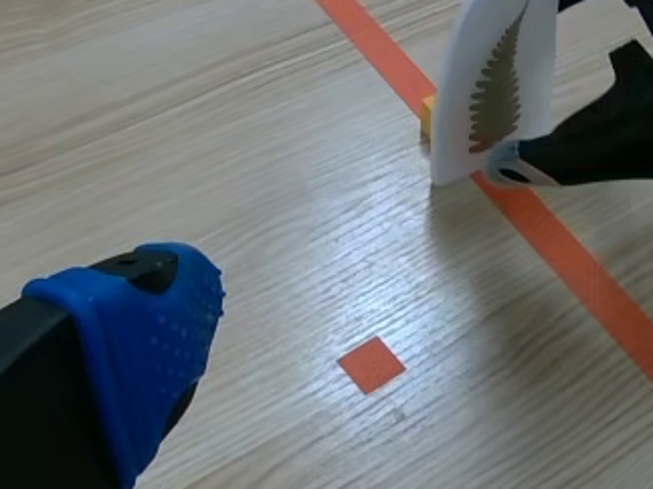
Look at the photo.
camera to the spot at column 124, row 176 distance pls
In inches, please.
14.8
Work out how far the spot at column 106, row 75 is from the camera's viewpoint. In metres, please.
0.413
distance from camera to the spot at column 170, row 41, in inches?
16.7
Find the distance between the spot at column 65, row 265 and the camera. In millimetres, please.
352
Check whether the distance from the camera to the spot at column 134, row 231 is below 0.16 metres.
No.
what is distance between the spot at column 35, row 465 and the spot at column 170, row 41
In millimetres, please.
364
